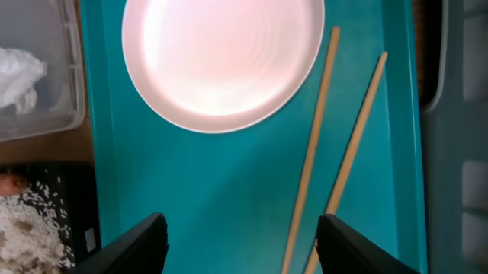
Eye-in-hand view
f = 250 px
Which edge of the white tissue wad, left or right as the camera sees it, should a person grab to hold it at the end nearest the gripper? Right.
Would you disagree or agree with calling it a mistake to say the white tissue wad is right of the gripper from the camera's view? Agree.
